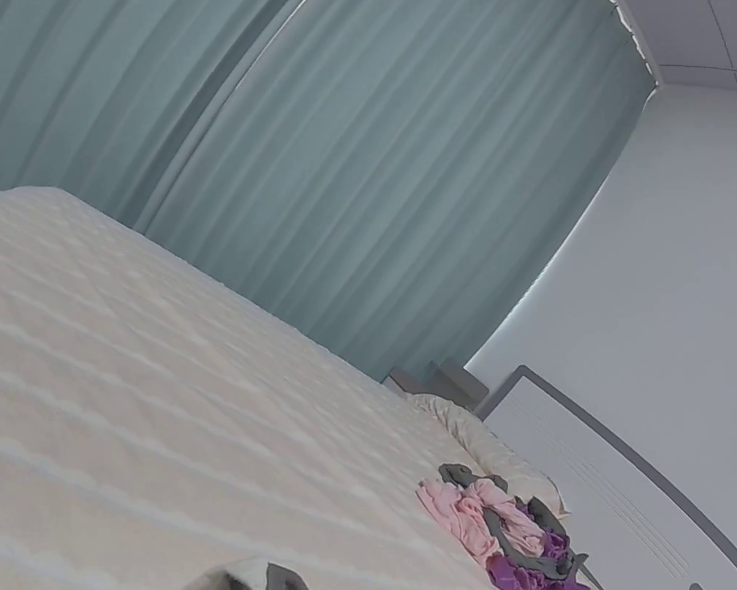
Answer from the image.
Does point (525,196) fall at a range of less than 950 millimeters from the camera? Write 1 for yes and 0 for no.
0
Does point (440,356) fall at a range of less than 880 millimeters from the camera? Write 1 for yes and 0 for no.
0
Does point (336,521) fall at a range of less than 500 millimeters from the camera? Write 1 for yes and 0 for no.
1
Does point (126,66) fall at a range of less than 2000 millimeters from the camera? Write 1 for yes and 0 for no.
1
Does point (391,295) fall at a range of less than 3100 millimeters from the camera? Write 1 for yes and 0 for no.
1
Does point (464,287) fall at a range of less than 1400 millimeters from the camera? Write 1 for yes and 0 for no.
0
